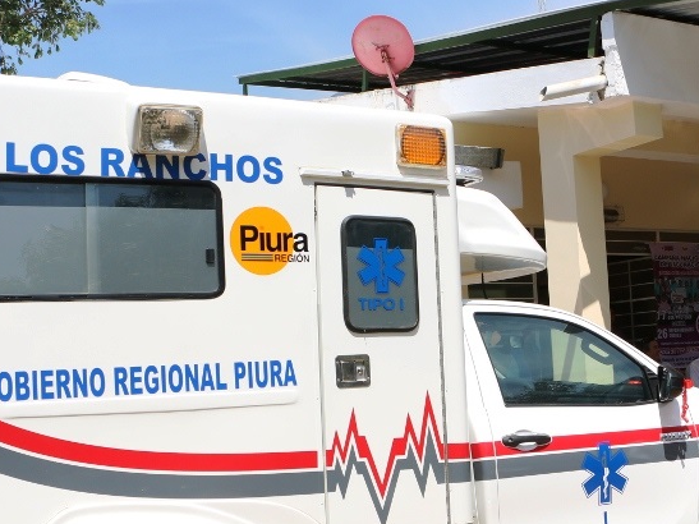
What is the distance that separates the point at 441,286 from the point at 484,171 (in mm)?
5181

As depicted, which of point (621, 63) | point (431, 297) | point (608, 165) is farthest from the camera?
point (608, 165)

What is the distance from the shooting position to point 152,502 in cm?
452

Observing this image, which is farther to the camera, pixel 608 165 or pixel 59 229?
pixel 608 165

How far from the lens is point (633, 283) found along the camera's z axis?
13.3 meters

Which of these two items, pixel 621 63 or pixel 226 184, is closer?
pixel 226 184

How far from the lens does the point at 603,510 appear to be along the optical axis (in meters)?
5.68

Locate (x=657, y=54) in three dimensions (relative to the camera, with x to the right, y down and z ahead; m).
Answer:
(2.39, -1.61, 9.05)

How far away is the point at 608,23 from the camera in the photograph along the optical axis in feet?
28.9

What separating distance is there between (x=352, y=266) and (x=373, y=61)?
3402mm

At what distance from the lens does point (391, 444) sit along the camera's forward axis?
16.5 feet

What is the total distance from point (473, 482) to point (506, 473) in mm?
217

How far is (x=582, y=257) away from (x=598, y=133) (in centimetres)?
98

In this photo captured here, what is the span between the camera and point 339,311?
498 centimetres

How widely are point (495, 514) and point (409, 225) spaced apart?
1374mm

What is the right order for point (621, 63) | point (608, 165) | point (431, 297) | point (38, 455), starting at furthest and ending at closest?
point (608, 165), point (621, 63), point (431, 297), point (38, 455)

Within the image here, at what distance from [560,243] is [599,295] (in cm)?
53

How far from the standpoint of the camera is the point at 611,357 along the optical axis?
20.0 ft

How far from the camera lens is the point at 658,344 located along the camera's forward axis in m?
12.7

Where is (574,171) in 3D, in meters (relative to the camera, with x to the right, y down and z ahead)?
(1.79, -0.72, 9.33)

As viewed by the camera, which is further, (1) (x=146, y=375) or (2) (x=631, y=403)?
(2) (x=631, y=403)

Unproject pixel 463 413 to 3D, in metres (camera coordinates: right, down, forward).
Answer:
(0.51, 0.68, 5.23)

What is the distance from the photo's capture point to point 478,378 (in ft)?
18.2
